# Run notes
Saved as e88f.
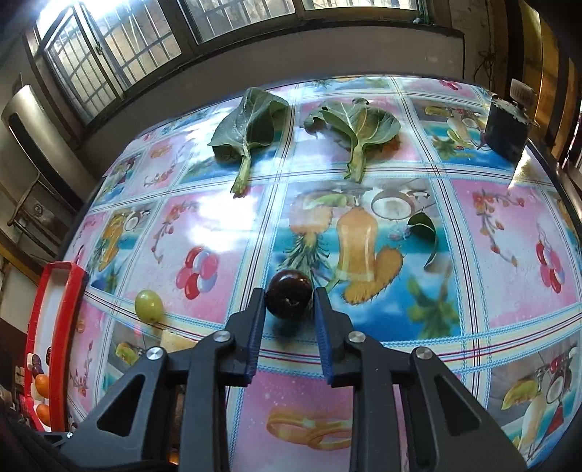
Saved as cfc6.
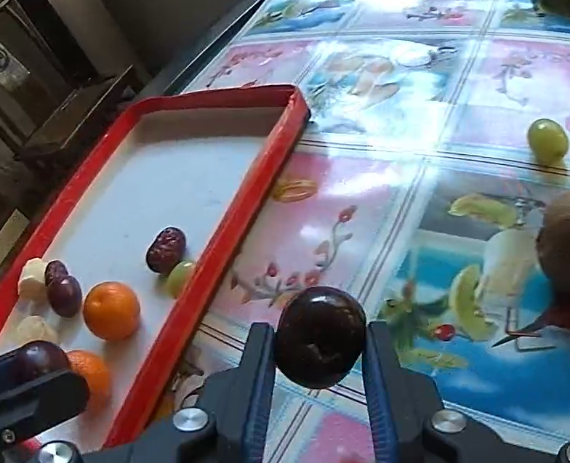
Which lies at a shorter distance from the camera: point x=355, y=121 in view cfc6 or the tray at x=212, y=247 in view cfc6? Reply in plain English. The tray at x=212, y=247 in view cfc6 sits closer.
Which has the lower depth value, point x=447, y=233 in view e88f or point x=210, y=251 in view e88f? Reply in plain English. Point x=447, y=233 in view e88f, by the look of it.
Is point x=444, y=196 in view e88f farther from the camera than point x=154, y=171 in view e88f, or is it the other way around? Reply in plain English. My answer is point x=154, y=171 in view e88f.
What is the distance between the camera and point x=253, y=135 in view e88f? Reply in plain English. I'd say 9 in.
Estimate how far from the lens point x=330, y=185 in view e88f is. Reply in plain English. Approximately 7 in.
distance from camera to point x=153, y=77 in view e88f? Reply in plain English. Looks like 36 in.
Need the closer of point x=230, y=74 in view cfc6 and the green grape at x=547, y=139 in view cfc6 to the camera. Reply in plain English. Looks like the green grape at x=547, y=139 in view cfc6.
